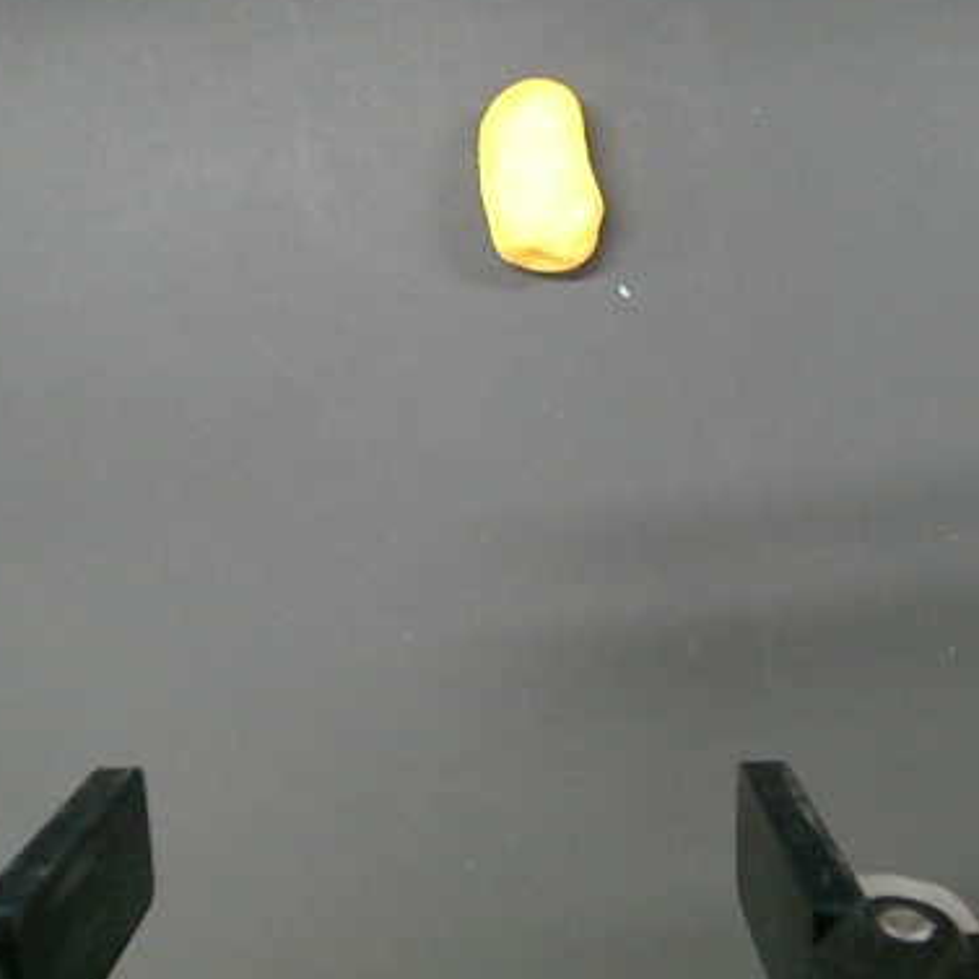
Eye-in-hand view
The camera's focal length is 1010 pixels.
From the fingertips, the distance to the potato seen at 538,185 comes to 0.369 m.
